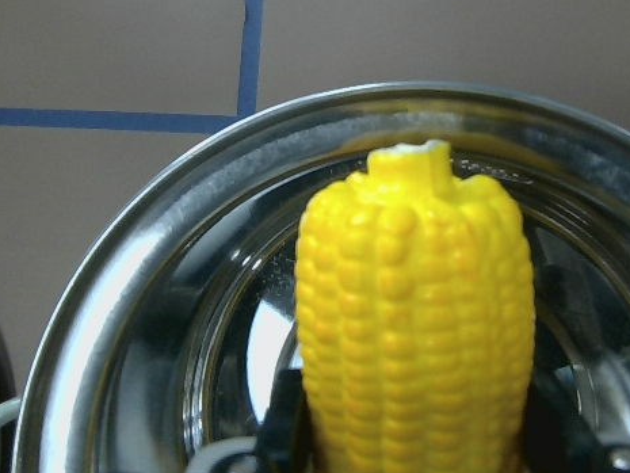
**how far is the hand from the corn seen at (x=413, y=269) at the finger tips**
The gap is 0.049 m.

